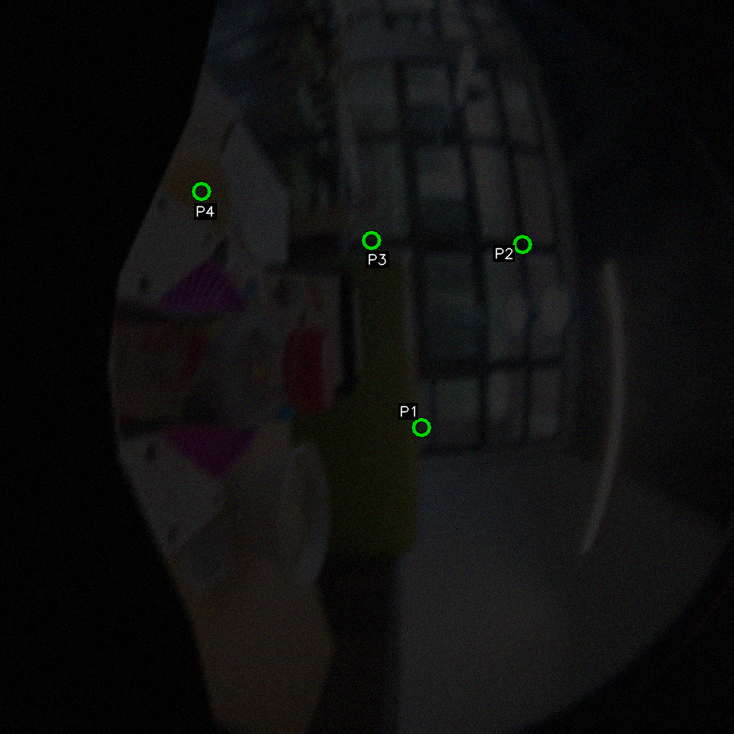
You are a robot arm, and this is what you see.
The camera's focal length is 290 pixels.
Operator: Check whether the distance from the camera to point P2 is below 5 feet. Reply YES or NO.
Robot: NO
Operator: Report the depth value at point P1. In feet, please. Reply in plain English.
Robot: Depth: 10.1 feet.
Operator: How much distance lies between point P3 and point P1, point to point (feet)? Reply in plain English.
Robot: About 6.8 feet, straight-line.
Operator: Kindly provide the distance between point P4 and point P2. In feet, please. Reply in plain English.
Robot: They're about 10.8 feet apart.
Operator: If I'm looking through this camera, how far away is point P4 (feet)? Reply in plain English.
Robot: That's 0.6 feet.
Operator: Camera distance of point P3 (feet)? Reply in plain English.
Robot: 9.2 feet.
